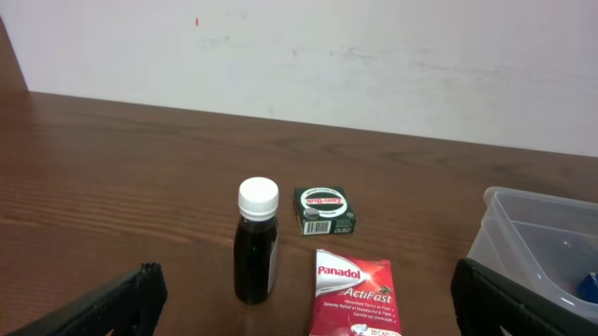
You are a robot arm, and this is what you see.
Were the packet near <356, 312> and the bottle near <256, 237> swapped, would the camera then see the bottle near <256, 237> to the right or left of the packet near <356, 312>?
Right.
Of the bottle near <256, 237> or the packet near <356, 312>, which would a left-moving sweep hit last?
The bottle.
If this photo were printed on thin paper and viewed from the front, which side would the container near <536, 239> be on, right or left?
Right.
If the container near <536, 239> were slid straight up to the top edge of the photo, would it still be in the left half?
No.
